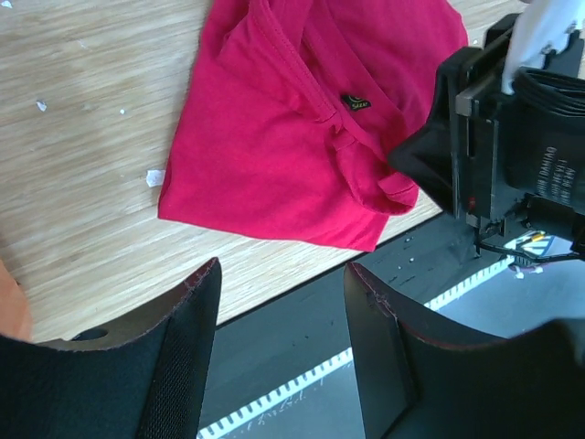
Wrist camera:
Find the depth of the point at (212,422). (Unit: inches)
14.1 inches
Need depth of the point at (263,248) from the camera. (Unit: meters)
0.319 meters
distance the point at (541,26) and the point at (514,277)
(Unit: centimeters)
42.1 centimeters
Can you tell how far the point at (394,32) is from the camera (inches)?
10.1 inches
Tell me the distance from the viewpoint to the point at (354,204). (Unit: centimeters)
31.2 centimeters
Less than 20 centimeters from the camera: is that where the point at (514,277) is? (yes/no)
no
